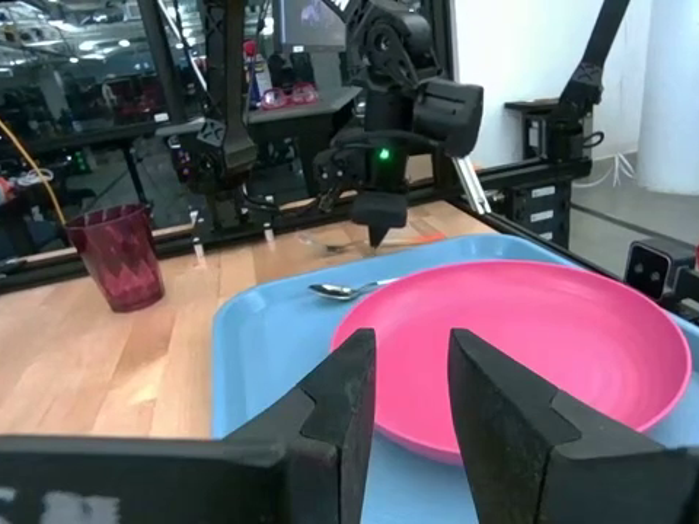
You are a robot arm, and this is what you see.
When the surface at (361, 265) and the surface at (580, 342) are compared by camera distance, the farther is the surface at (361, 265).
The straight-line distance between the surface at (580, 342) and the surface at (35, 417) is 46.1 centimetres.
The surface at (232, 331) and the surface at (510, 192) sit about 60.0 centimetres from each other.
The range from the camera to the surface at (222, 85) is 63.4 centimetres.
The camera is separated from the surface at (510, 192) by 86.1 centimetres.
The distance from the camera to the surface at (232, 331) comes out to 47.4 centimetres.
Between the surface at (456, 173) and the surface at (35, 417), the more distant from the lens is the surface at (456, 173).
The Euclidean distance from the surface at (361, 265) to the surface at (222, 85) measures 31.2 centimetres.
